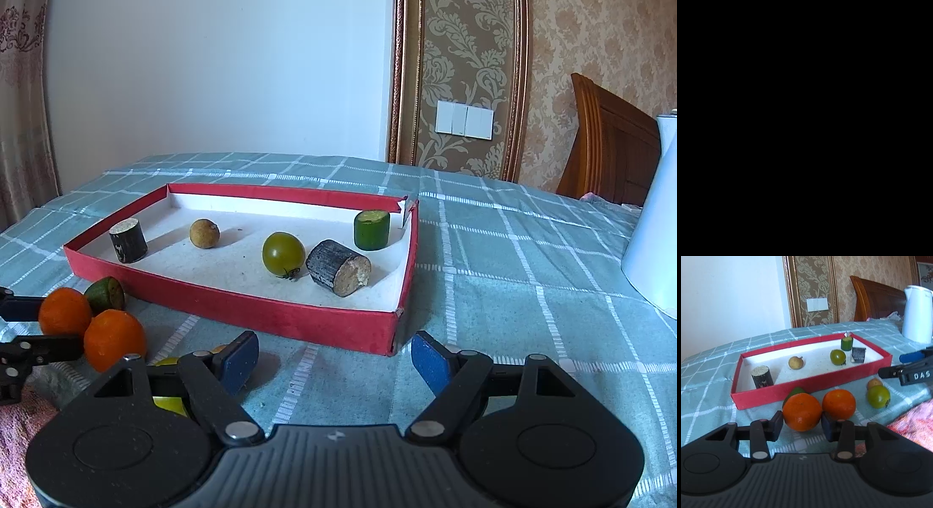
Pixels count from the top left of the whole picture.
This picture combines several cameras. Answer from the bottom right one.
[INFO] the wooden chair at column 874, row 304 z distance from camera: 109.7 cm
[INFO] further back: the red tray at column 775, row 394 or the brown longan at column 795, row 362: The brown longan
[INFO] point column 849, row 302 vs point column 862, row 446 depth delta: 95.3 cm
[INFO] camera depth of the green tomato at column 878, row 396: 18.2 cm
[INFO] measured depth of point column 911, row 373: 13.8 cm
